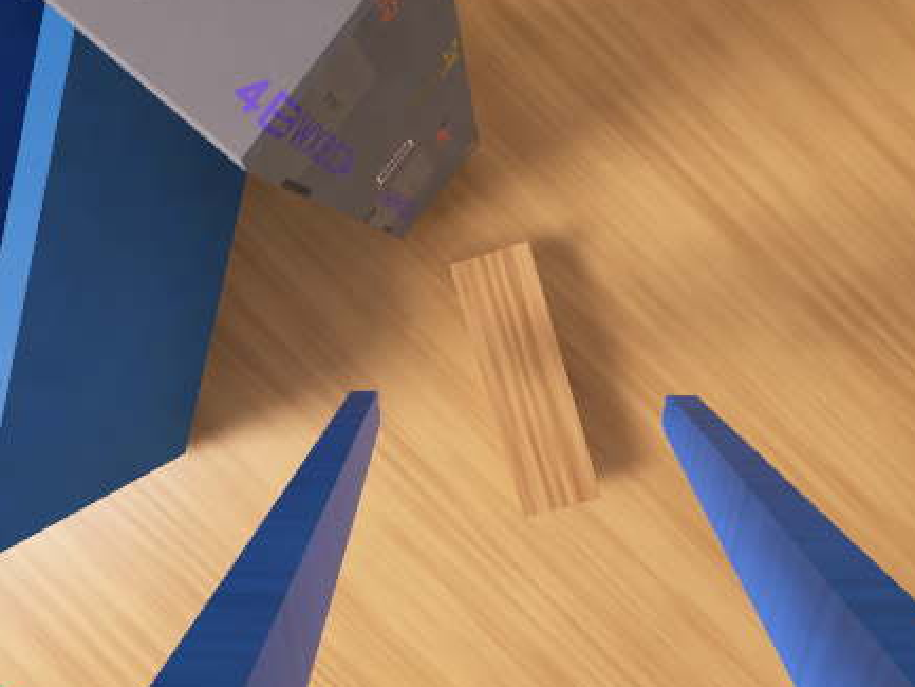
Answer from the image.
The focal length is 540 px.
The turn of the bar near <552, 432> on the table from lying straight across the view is 73°.
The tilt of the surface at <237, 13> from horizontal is 0°.
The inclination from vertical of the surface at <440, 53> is 0°.
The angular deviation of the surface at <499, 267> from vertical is 90°.
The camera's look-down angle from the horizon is 82°.
